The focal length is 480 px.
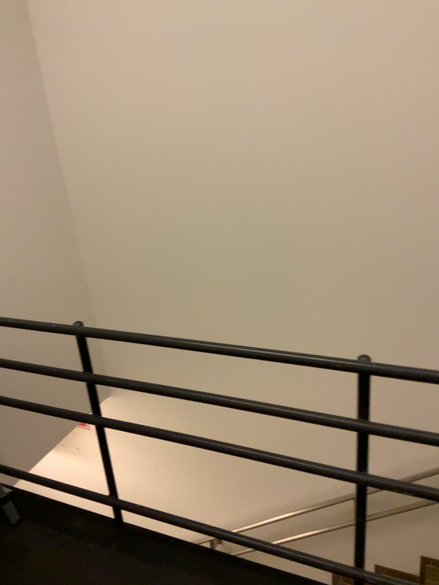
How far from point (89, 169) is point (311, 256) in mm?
1399

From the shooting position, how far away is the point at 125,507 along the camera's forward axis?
1.87 metres

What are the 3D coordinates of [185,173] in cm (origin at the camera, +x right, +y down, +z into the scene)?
(-18, -61, 262)

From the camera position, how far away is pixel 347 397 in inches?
108

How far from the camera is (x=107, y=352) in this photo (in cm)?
287

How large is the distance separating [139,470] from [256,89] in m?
2.91

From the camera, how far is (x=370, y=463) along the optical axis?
2758 mm

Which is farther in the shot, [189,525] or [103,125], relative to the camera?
[103,125]

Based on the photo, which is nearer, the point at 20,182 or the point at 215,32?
the point at 215,32

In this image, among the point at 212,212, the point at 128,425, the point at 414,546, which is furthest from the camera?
the point at 414,546

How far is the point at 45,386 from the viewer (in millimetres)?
2850

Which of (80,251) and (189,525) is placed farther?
(80,251)

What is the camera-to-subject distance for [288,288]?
262 centimetres

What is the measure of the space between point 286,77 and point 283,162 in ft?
1.25

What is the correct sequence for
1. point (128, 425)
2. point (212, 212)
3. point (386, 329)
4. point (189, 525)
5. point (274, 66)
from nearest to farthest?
point (128, 425) → point (189, 525) → point (274, 66) → point (386, 329) → point (212, 212)

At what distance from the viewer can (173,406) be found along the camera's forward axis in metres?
3.29

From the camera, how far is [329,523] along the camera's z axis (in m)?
3.13

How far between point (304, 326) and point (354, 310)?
30 cm

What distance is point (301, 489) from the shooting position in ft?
10.2

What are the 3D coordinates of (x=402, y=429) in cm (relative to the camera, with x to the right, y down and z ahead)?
(50, 39, 131)

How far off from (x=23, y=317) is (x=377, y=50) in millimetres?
2215

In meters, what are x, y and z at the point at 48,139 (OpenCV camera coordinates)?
(-0.99, -0.85, 2.80)

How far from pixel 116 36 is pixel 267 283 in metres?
1.51
